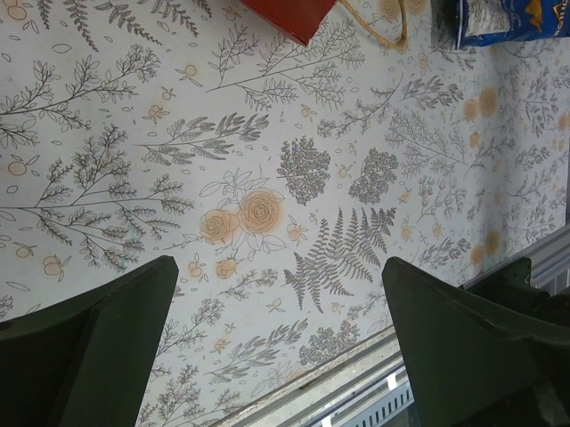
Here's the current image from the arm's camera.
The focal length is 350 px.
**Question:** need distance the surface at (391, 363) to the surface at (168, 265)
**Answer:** 38.0 cm.

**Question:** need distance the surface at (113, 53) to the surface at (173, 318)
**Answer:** 20.3 cm.

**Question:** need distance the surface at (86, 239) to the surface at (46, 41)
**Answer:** 13.0 cm.

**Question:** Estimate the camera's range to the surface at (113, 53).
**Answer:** 23.5 cm.

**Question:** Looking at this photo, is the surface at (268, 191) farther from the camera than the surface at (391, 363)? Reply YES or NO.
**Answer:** NO.

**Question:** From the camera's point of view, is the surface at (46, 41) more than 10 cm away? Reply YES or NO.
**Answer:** YES.

